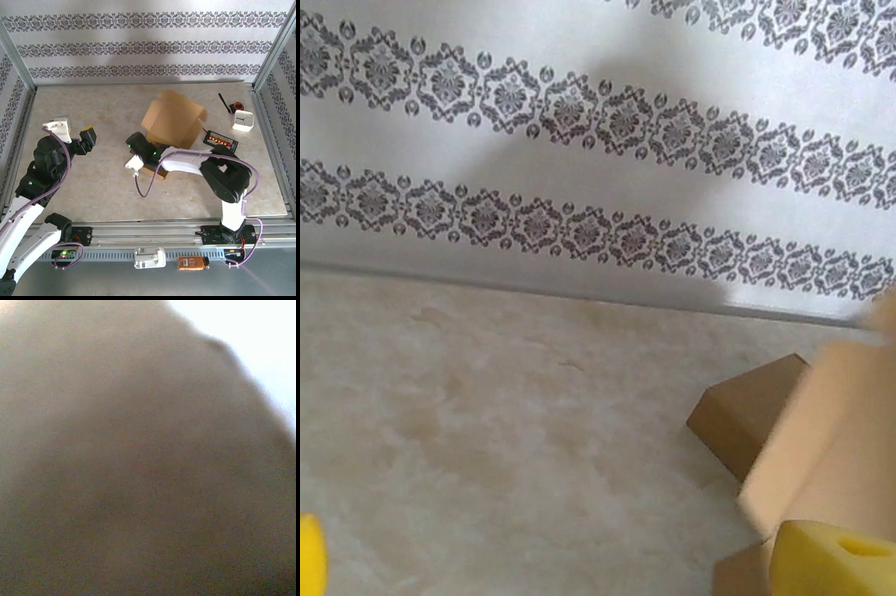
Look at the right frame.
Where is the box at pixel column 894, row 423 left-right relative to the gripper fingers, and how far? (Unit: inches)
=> right by 8.8
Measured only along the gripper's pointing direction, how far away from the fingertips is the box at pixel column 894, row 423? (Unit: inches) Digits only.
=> 9.0
